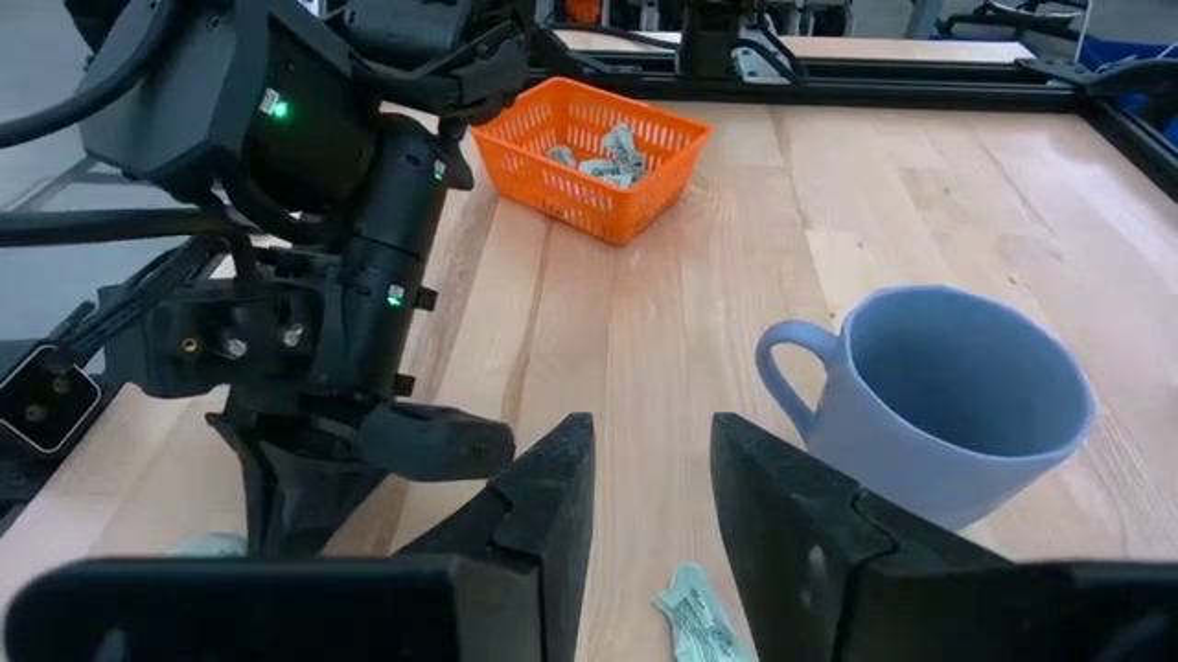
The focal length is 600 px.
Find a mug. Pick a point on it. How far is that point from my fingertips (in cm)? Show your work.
Where the fingertips would meet: pixel (650, 437), depth ≈ 10.9 cm
Mug: pixel (954, 410), depth ≈ 26.5 cm
Ahead = object depth - fingertip depth = 26.5 - 10.9 = 15.6 cm
Right of the fingertips ≈ 15.1 cm
Down from the fingertips ≈ 1.5 cm
Distance = sqrt(ahead^2 + right^2 + down^2) = sqrt(15.6^2 + 15.1^2 + 1.5^2) = 21.8 cm
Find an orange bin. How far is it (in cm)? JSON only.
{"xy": [565, 113], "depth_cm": 49.8}
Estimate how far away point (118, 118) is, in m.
0.174
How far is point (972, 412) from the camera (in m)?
0.260
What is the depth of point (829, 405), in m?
0.245
